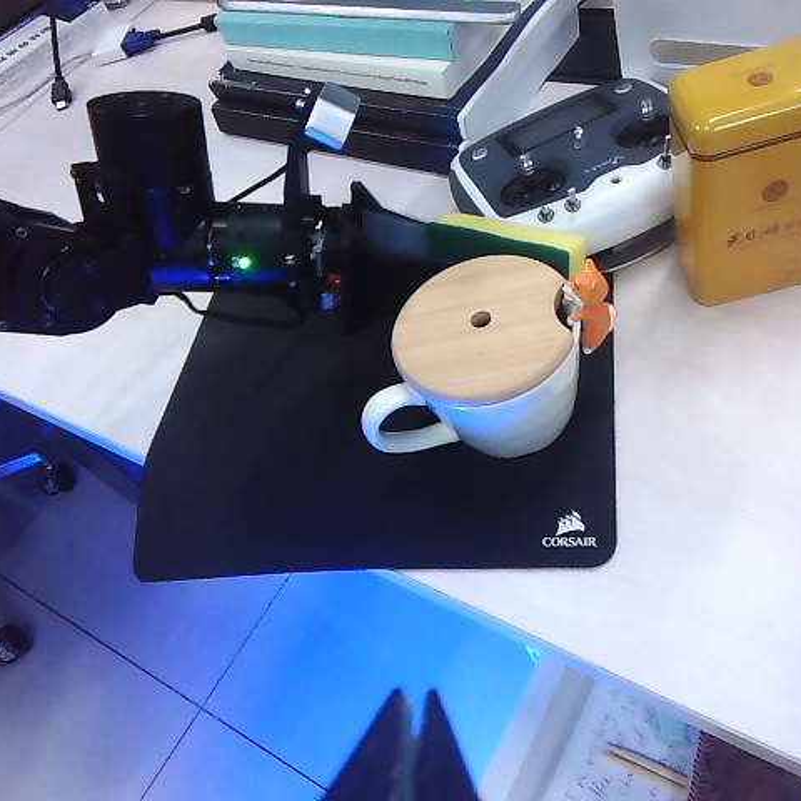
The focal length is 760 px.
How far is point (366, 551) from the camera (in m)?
0.440
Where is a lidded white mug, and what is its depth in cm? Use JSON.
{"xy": [478, 376], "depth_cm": 39.1}
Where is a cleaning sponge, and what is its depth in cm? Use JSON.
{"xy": [508, 246], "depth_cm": 45.9}
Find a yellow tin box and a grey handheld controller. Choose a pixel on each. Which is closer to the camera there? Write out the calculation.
Yellow tin box: pixel (761, 166), depth ≈ 40.5 cm
Grey handheld controller: pixel (583, 166), depth ≈ 51.0 cm
Compare the depths: 40.5 < 51.0
Closer to the camera: yellow tin box
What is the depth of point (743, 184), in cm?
41.3
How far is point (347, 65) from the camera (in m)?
0.648
